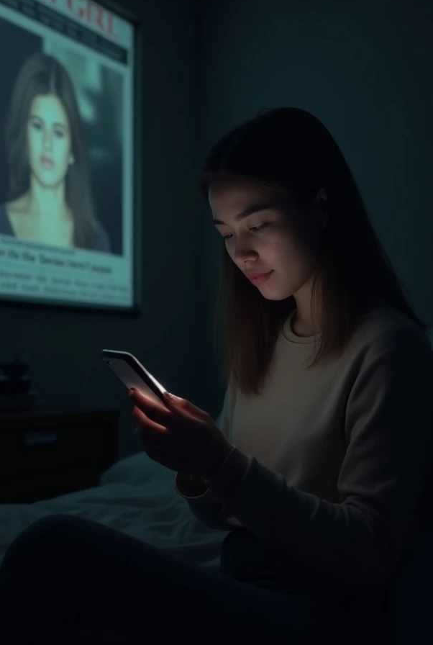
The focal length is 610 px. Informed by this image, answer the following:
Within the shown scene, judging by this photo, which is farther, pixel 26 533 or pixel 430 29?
pixel 430 29

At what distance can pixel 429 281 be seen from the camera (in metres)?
2.64

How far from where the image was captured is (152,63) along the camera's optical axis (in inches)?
130

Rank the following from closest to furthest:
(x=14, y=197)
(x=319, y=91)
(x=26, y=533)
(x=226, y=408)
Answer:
1. (x=26, y=533)
2. (x=226, y=408)
3. (x=14, y=197)
4. (x=319, y=91)

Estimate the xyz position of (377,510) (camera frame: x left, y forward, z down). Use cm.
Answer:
(-19, 70, 22)

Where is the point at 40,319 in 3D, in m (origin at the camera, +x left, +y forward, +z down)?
(0.76, 2.64, -0.01)

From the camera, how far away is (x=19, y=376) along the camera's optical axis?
2.28m

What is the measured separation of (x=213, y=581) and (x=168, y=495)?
40.1 inches

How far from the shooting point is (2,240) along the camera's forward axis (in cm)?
243

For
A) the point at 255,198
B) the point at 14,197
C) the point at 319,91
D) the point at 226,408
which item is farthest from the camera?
the point at 319,91

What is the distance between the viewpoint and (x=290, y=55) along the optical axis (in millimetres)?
3111

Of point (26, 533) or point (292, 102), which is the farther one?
point (292, 102)

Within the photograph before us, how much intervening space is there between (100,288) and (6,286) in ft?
1.78

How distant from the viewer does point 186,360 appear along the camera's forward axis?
3.50 metres

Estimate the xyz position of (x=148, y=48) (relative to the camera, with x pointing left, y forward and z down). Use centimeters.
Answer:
(37, 327, -148)

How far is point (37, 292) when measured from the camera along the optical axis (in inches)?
102

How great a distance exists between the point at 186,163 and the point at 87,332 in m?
1.26

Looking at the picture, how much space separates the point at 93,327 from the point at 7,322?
1.58 ft

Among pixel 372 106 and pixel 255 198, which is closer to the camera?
pixel 255 198

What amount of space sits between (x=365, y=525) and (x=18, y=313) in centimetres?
212

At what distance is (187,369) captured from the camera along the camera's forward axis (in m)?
3.50

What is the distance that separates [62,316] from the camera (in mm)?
2739

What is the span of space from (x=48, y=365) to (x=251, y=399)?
1.87 meters
